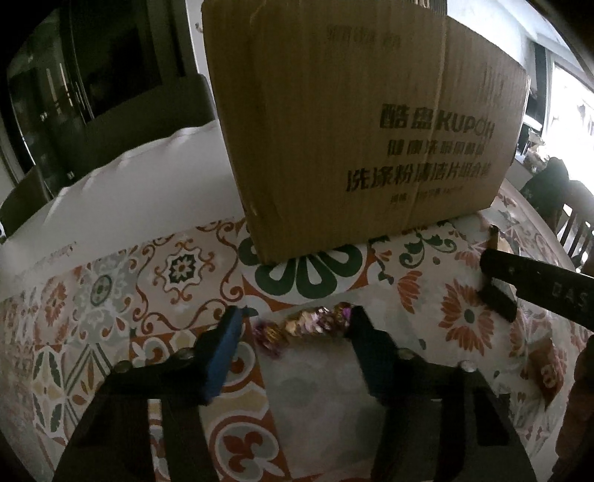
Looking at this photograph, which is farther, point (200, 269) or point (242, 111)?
point (200, 269)

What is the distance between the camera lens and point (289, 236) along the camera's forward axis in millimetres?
128

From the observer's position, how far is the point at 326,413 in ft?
0.307

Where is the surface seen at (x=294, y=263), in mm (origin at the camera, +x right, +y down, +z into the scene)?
(0, 8, 152)

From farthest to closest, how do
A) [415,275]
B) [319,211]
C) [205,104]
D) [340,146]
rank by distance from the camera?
[205,104]
[415,275]
[319,211]
[340,146]

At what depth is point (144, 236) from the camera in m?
0.180

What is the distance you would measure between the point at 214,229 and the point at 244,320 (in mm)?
84

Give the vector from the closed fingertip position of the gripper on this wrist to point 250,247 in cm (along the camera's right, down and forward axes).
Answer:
(-3.1, -3.8, 3.2)

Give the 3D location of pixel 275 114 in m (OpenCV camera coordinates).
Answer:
(-0.007, -0.052, 0.075)

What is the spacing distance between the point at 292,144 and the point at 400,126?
0.174 feet

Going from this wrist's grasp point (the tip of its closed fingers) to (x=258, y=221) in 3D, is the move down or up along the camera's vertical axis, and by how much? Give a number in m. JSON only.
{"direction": "up", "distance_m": 0.050}

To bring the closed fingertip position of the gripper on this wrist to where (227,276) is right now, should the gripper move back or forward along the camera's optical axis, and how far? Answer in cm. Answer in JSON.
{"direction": "forward", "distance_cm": 1.9}

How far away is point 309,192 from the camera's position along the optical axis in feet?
0.355

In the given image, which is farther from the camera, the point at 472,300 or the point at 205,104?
the point at 205,104

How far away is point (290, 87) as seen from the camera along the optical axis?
68mm

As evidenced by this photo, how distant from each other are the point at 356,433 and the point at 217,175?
255 millimetres

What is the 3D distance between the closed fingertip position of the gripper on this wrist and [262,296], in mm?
22

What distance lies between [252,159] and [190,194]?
0.155m

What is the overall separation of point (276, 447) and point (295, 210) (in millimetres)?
124

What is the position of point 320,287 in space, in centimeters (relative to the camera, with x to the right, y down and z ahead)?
(1.6, 2.2, 14.0)

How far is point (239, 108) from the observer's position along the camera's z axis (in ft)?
0.229

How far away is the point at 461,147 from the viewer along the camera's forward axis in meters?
0.103

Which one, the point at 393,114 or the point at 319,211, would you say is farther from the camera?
the point at 319,211

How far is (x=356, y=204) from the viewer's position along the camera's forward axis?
0.121m

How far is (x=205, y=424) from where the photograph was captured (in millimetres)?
90

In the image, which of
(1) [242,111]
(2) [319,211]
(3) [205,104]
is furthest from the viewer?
(3) [205,104]

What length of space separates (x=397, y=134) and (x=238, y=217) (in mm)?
136
